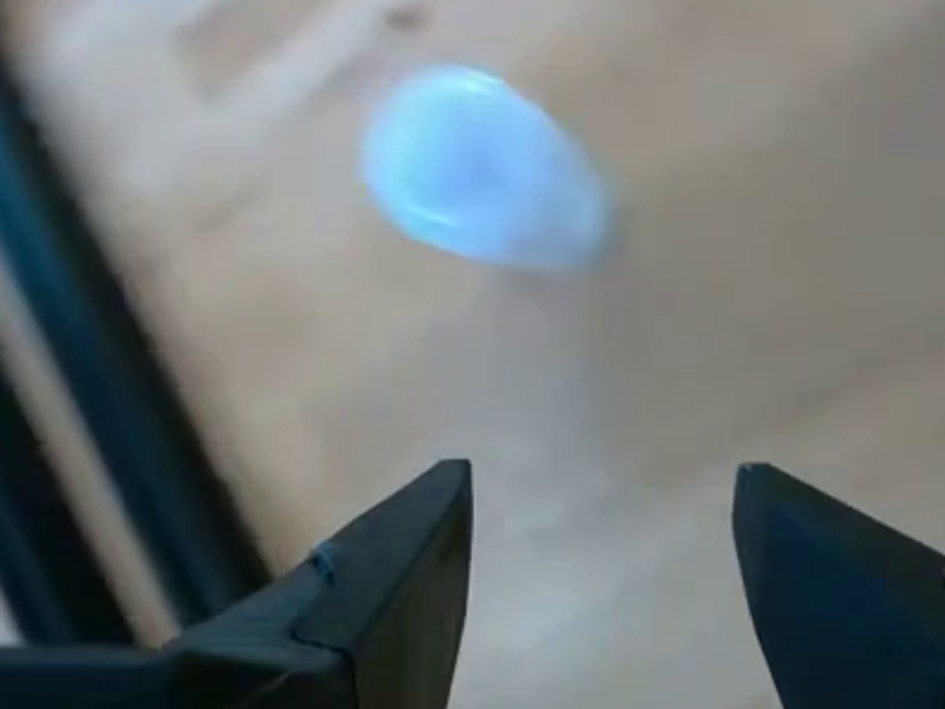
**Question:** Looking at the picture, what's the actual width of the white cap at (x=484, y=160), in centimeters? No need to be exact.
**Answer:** 4 cm

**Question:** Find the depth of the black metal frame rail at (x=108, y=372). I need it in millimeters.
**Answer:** 223 mm

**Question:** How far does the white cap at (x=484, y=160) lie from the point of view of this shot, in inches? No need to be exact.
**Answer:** 8 in

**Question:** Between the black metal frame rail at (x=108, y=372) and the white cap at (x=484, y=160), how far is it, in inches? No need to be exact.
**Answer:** 5 in

